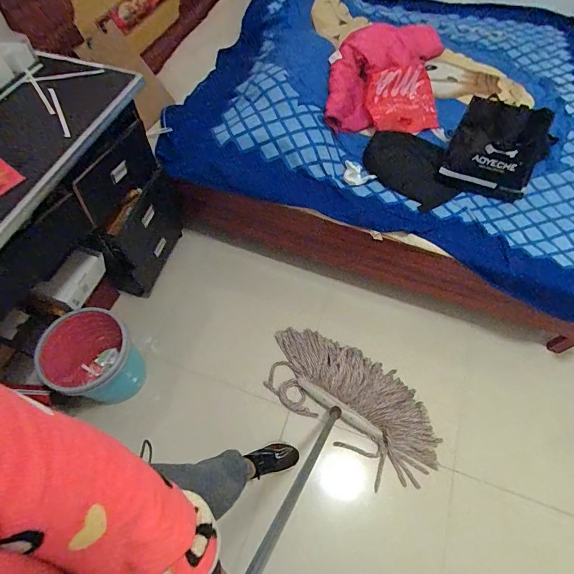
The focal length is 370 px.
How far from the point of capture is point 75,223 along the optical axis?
1233 mm

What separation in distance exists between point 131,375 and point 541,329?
5.475 feet

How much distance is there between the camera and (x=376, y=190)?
1.464 meters

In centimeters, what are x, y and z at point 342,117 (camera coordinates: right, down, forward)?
(22.9, -70.6, 153.7)

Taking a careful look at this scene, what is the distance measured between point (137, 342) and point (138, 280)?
0.261m

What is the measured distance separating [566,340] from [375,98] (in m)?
1.287

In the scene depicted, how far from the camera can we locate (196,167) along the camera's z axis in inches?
60.96

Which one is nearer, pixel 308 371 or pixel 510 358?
pixel 308 371

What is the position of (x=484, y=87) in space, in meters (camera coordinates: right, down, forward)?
(0.981, -0.996, 1.842)

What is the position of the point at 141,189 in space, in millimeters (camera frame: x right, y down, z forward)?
(-550, -370, 1402)

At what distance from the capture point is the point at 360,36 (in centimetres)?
159.4

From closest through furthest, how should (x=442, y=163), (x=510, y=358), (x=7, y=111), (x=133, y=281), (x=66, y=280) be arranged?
(x=7, y=111) < (x=66, y=280) < (x=442, y=163) < (x=133, y=281) < (x=510, y=358)

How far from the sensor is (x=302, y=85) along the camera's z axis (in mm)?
1518

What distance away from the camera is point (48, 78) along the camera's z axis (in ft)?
3.691

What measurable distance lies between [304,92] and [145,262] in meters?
0.968

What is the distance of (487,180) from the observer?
138.6 cm

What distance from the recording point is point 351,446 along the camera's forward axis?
4.597ft

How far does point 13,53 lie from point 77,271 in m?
0.689

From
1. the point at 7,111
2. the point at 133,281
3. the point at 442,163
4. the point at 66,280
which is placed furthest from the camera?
the point at 133,281

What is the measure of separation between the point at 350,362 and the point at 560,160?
4.023 feet

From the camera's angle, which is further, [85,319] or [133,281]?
[133,281]

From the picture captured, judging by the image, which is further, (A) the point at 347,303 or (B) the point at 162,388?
(A) the point at 347,303

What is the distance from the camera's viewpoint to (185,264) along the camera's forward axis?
1733 millimetres
